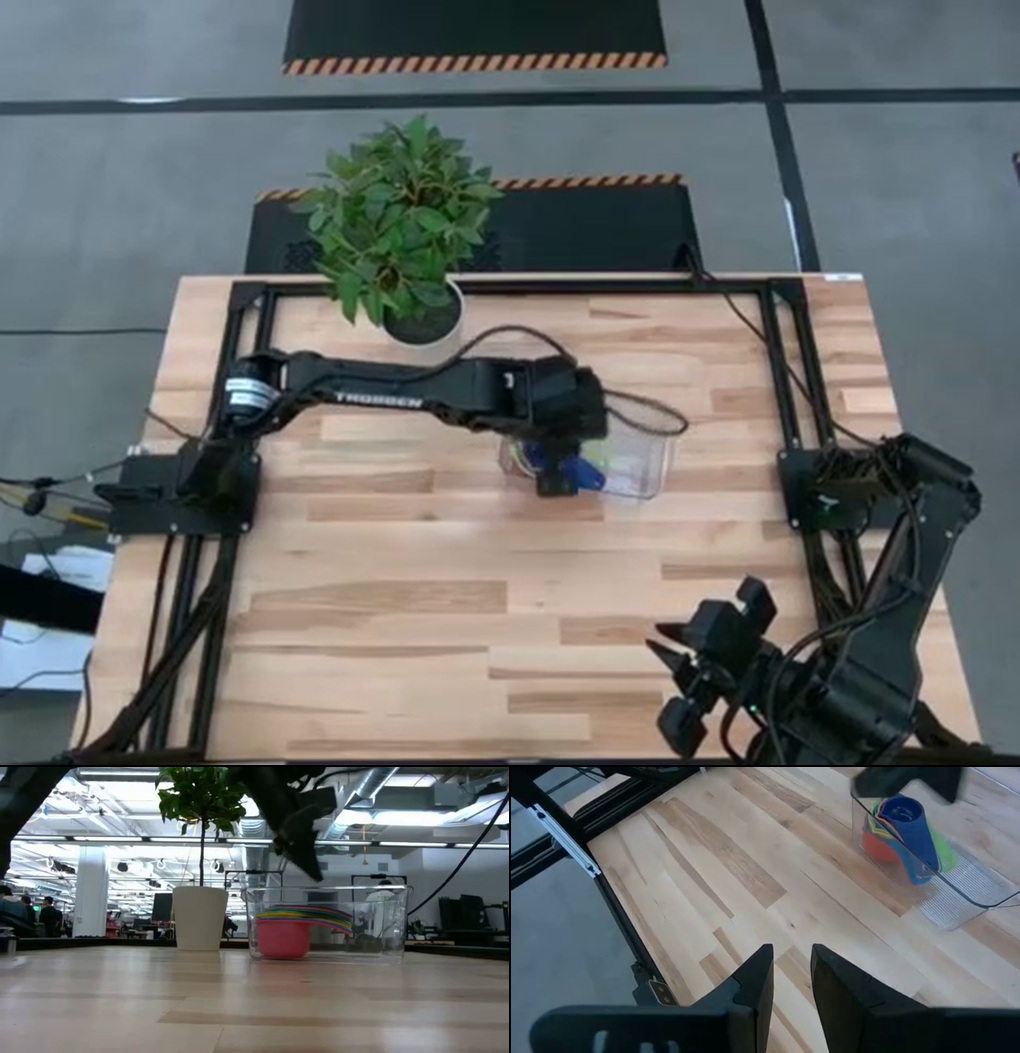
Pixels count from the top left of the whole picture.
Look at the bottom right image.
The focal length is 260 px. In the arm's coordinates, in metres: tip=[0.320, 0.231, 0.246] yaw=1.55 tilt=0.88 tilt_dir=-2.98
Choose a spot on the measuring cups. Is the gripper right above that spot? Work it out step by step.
Measuring cups: at (901, 826)
Spot straight below the gripper: (818, 1020)
Gap right in the picture ≈ 0.129 m
Gap up in the picture ≈ 0.226 m
Picture right, in the arm's axes = (cos(yaw), sin(yaw)) = (cos(1.55), sin(1.55)) = (0.021, 1.000)
Picture up, in the arm's axes = (-sin(yaw), cos(yaw)) = (-1.000, 0.021)
Move = gap right · picture right + gap up · picture up = 0.129 · (0.021, 1.000) + 0.226 · (-1.000, 0.021) = (-0.223, 0.134) m
Target = tip + move = (0.320, 0.231) + (-0.223, 0.134) = (0.097, 0.365) m
Distance to move = √((-0.223)² + 0.134²) = 0.260 m
Lined up (within 0.02 m)? 0.260 ≥ 0.02, so no
